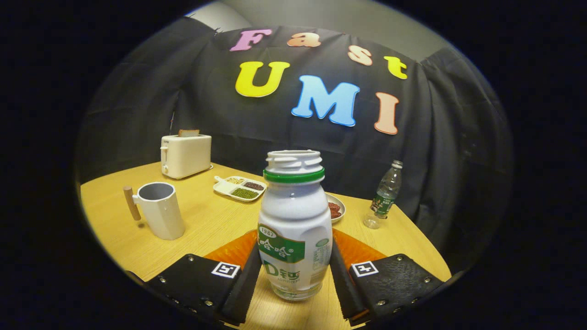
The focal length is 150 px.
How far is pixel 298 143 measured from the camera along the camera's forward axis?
76.0 cm

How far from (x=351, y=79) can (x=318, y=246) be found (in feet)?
3.020

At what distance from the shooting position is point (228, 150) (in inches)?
31.52

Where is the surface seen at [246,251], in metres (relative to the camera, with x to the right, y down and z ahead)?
(-0.038, 0.070, 0.094)

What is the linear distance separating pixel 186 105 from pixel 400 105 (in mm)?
1439

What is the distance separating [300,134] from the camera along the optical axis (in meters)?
0.752

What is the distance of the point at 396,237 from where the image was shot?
0.302 meters

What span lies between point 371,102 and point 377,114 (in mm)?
82

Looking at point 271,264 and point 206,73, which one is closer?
point 271,264

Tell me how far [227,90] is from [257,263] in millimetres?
1009

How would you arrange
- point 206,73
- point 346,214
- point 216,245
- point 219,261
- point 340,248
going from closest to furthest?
point 219,261 < point 340,248 < point 216,245 < point 346,214 < point 206,73

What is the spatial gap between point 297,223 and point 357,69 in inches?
39.13

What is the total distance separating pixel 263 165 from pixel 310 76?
64.1 cm

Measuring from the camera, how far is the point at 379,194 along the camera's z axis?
0.346 meters

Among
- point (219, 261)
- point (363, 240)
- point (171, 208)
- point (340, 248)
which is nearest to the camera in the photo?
point (219, 261)

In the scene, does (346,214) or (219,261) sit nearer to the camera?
(219,261)

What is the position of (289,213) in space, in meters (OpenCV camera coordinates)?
(-0.005, 0.028, 0.083)

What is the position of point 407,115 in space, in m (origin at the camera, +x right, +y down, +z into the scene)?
(0.659, -0.383, 0.657)

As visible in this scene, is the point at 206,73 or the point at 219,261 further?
the point at 206,73

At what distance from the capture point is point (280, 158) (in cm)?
8.4

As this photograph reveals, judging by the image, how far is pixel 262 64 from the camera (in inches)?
27.00

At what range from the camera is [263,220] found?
91 millimetres

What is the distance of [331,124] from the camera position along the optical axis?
72.8 cm
